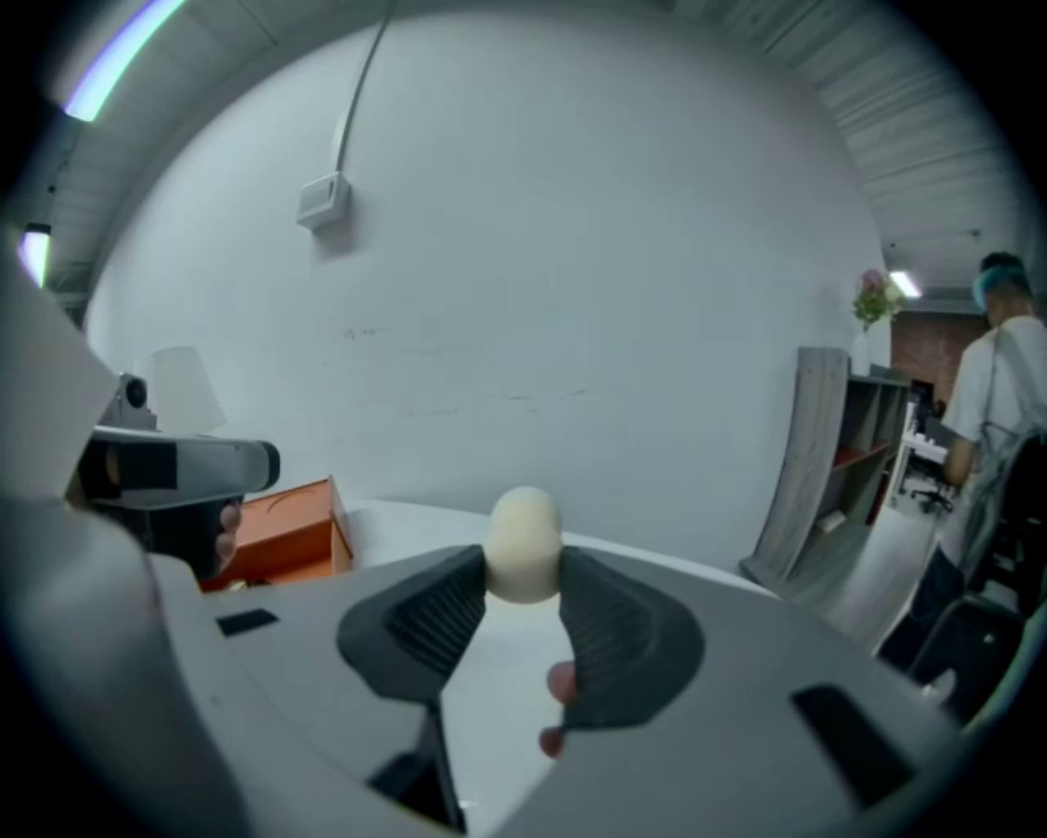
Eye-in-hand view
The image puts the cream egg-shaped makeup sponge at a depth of 87 millimeters.
